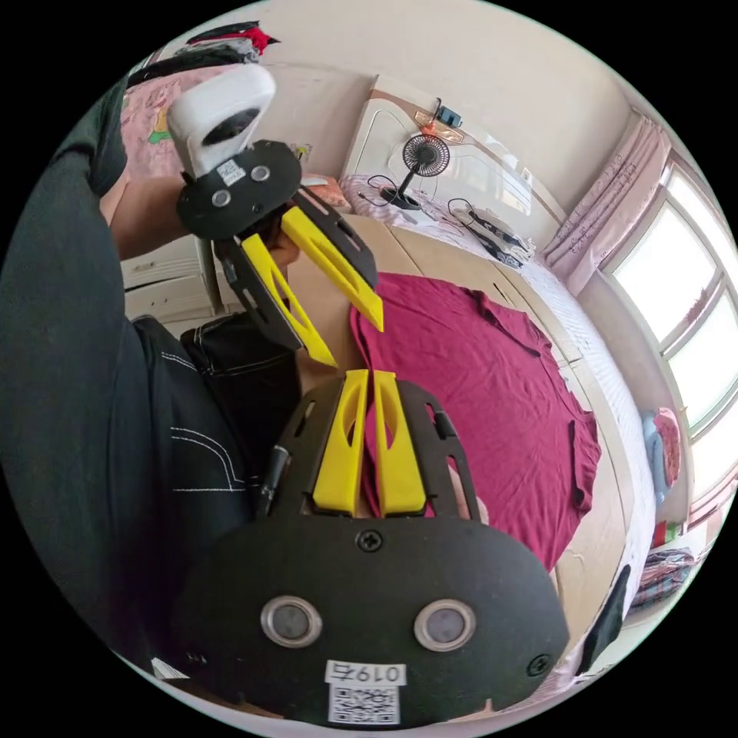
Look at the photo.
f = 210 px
Input: From where this photo was taken, how far away is point x=539, y=288?
[A] 101.8 centimetres
[B] 22.2 centimetres
[C] 36.9 centimetres
[D] 61.3 centimetres
Output: A
Input: Range to point x=510, y=310?
[A] 51.7 centimetres
[B] 101.4 centimetres
Output: A
Input: Find the distance between point x=441, y=274 and the camera.
[A] 69.3 centimetres
[B] 49.1 centimetres
Output: B
